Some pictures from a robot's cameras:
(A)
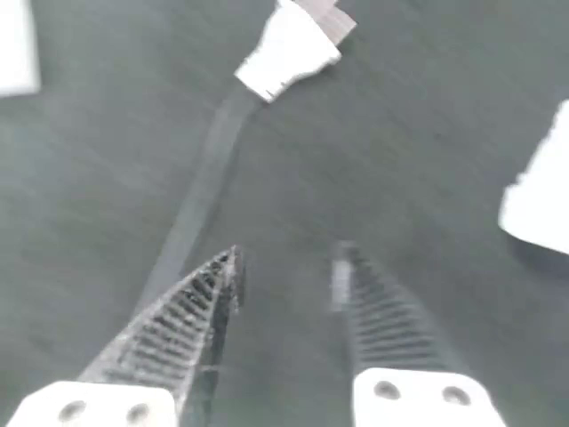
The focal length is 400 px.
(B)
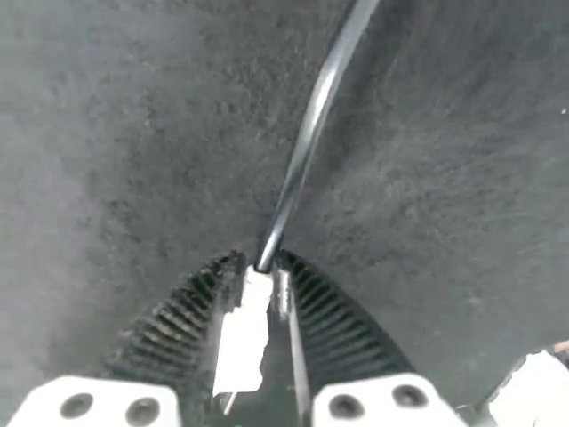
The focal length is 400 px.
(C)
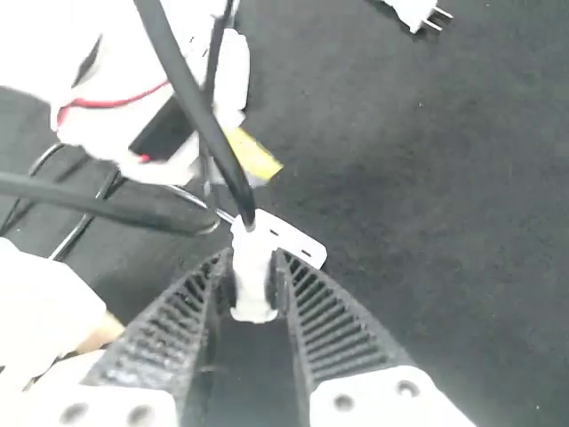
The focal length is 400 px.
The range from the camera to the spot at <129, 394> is 7.3 centimetres.
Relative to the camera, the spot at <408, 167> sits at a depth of 25.0 centimetres.
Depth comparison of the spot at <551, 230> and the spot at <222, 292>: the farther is the spot at <551, 230>.
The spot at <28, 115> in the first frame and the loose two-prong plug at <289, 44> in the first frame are 12.6 centimetres apart.
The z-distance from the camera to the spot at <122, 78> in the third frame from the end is 19.0 centimetres.
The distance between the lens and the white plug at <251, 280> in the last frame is 12.2 centimetres.
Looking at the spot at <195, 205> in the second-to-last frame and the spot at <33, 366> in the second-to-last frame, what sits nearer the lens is the spot at <195, 205> in the second-to-last frame.
